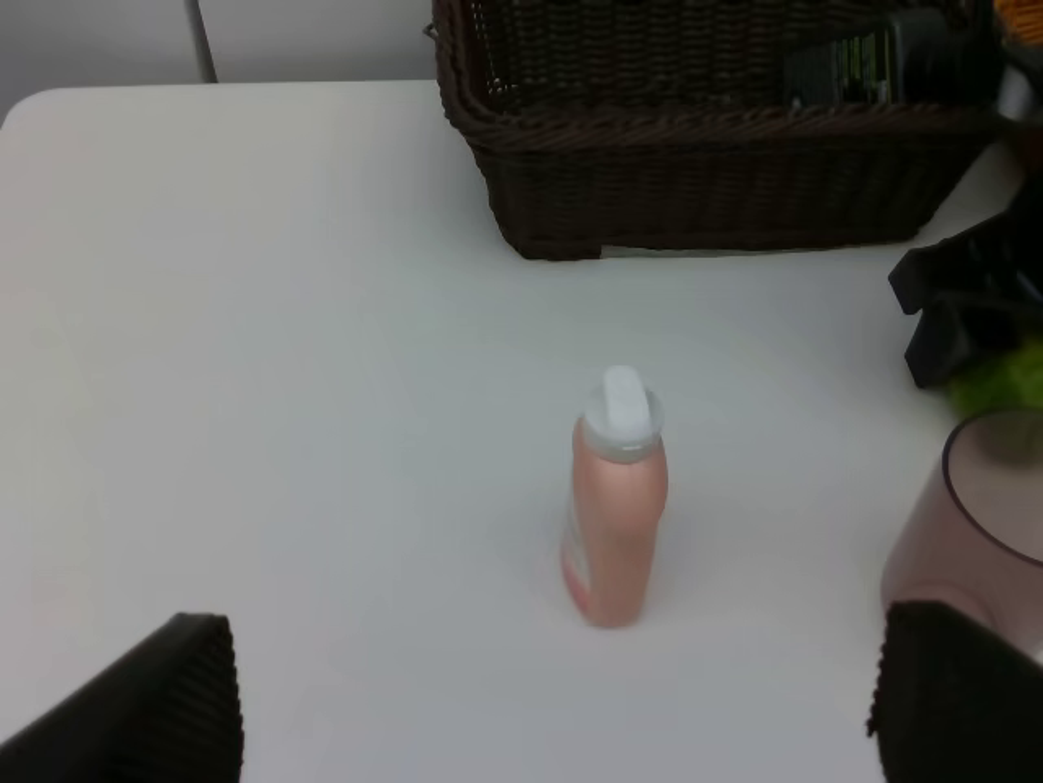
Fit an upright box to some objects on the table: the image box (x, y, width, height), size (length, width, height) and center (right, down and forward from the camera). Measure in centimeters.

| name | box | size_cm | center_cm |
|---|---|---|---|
| pink bottle | [562, 367, 106, 261] | [4.4, 3.0, 11.2] | [3.3, 4.7, 37.0] |

